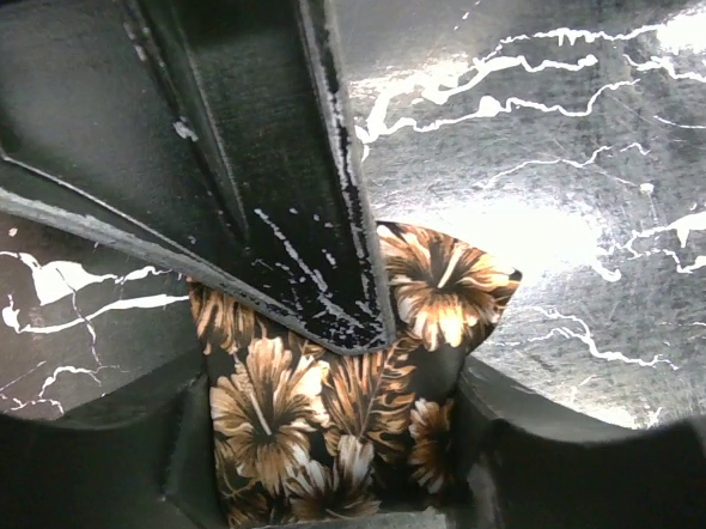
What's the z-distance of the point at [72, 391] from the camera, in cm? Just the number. 15.1
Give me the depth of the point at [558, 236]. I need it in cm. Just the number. 15.7
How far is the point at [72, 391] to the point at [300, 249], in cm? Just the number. 11.5
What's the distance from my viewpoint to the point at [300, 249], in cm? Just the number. 8.5
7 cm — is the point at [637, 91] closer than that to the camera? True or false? False
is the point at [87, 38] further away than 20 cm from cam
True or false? False
